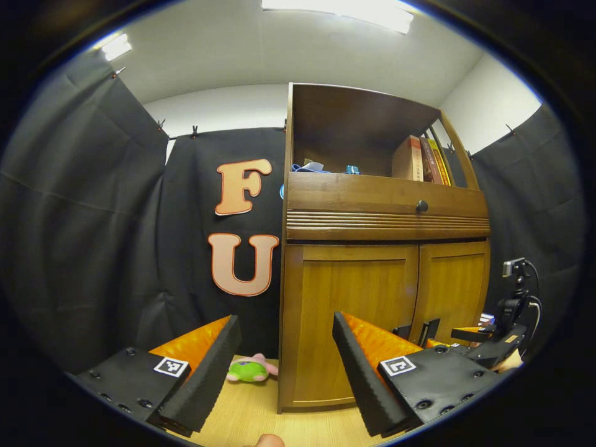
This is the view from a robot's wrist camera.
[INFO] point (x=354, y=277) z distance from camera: 353 mm
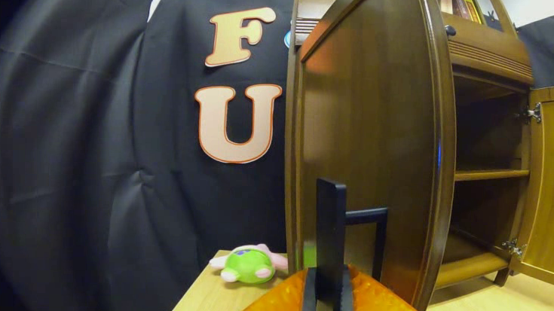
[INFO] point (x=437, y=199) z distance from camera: 75 mm
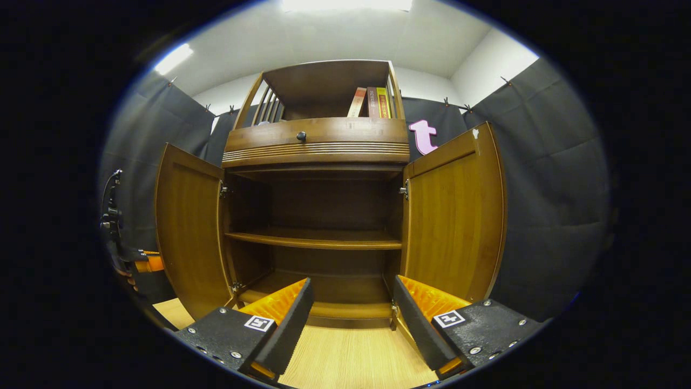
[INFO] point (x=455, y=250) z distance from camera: 219 mm
